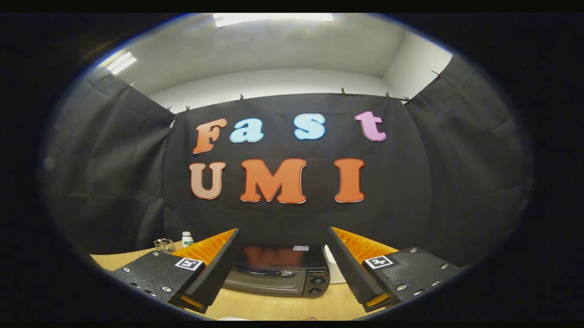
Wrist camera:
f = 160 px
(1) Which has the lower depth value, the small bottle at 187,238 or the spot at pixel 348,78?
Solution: The small bottle at 187,238.
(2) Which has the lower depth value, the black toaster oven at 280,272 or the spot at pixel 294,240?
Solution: The black toaster oven at 280,272.
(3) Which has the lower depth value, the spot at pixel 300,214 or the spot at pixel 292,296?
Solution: The spot at pixel 292,296.
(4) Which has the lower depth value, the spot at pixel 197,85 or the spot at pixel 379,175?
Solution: The spot at pixel 379,175.
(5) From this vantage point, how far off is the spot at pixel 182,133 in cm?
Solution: 102.5 centimetres.
